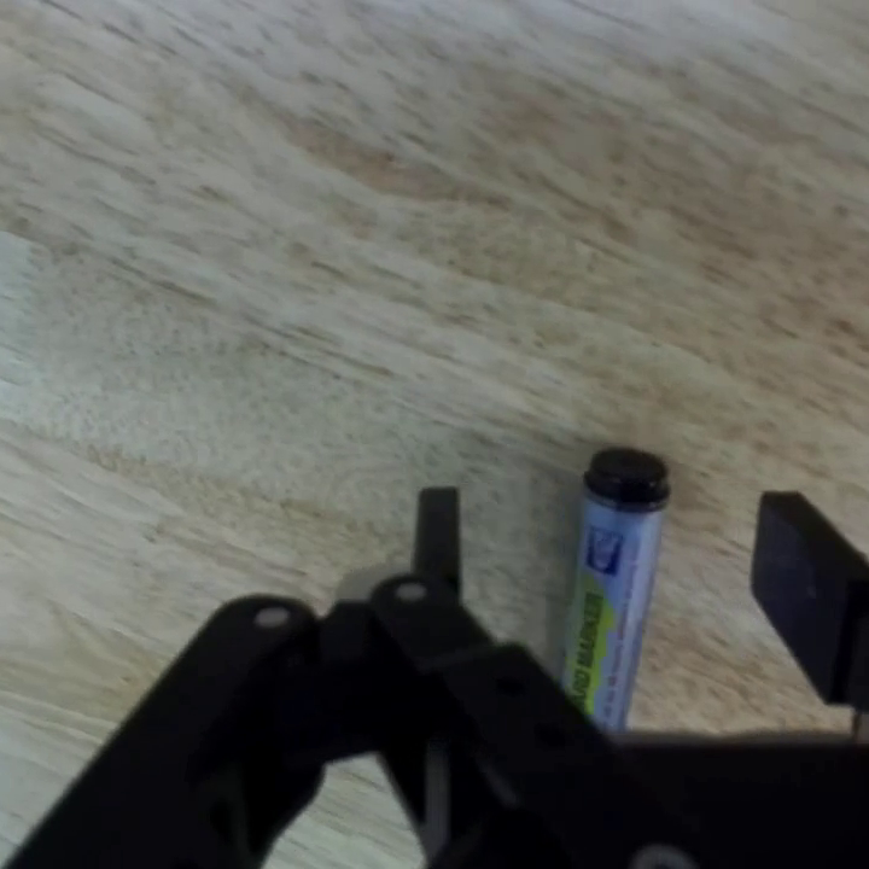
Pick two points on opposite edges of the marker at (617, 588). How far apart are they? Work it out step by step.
Real size ≈ 1.7 cm
Opposite edges: (576, 581), (650, 594)
Size in pixels = sqrt((650 - 576)^2 + (594 - 581)^2) = 75 px
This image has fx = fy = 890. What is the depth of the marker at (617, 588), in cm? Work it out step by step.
Distance = focal length * real size / size in pixels = 890 * 1.7 / 75 = 20.2 cm
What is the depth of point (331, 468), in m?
0.215
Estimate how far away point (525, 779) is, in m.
0.081
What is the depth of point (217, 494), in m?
0.224
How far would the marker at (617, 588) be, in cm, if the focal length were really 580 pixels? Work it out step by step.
Distance = focal length * real size / size in pixels = 580 * 1.7 / 75 = 13.1 cm
